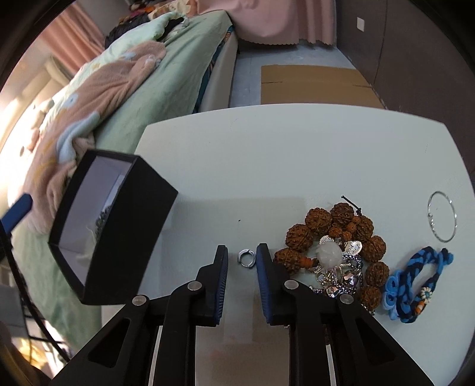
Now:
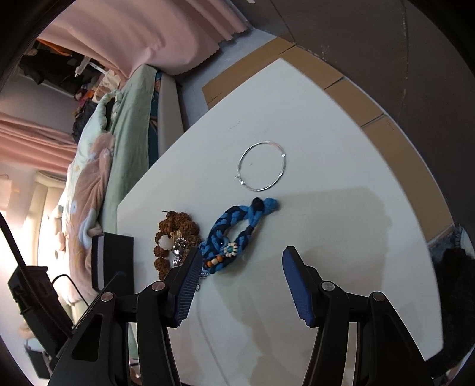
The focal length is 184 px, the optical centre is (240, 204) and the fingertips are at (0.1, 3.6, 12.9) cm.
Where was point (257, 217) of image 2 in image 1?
[443, 266]
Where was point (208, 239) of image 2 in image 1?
[402, 276]
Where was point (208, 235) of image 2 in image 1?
[403, 271]
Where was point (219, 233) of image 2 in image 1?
[417, 272]
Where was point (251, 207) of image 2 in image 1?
[441, 255]
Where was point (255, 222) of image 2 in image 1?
[441, 271]
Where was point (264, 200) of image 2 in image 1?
[448, 253]
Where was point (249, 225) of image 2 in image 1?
[437, 272]
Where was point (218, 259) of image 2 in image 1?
[422, 305]
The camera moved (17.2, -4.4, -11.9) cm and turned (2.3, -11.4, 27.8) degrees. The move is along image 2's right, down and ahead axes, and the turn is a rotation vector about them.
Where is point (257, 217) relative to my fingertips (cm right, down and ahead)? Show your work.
Same point in image 1: (443, 266)
Lens distortion: too large to triangulate
Depth ≈ 15.5 cm
Right of the camera = (x - centre x) * depth / focal length = (257 - 240) * 15.5 / 184 = 1.4 cm
Down from the camera = (y - centre y) * depth / focal length = (217 - 204) * 15.5 / 184 = 1.1 cm
Offset = (right, down, depth) - fingertips = (1.4, 1.1, 15.5) - (0.1, 3.6, 12.9) = (1.3, -2.5, 2.6) cm
Is that point where the fingertips would close? no
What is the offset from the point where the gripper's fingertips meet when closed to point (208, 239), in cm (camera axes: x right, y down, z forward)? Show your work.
Same point in image 1: (402, 276)
Lens distortion: too large to triangulate
Depth ≈ 17.6 cm
Right of the camera = (x - centre x) * depth / focal length = (208 - 240) * 17.6 / 184 = -3.1 cm
Down from the camera = (y - centre y) * depth / focal length = (239 - 204) * 17.6 / 184 = 3.3 cm
Offset = (right, down, depth) - fingertips = (-3.1, 3.3, 17.6) - (0.1, 3.6, 12.9) = (-3.2, -0.3, 4.7) cm
Is that point where the fingertips would close? no
